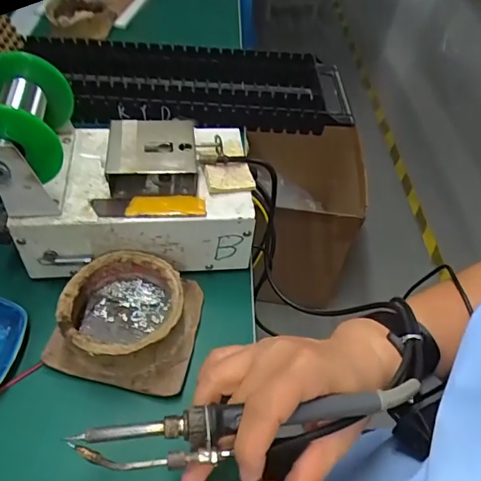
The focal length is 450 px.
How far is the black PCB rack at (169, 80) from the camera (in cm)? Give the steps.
Edges: (24, 50), (336, 67)
Real size ≈ 37.7 cm
Size in pixels = √((336 - 24)² + (67 - 50)²) = 312 px
Depth = focal length × real size / size in pixels = 450 × 37.7 / 312 = 54.4 cm
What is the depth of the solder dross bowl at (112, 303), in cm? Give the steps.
Edges: (57, 303), (184, 303)
Real size ≈ 9.2 cm
Size in pixels = 184 - 57 = 127 px
Depth = focal length × real size / size in pixels = 450 × 9.2 / 127 = 32.6 cm
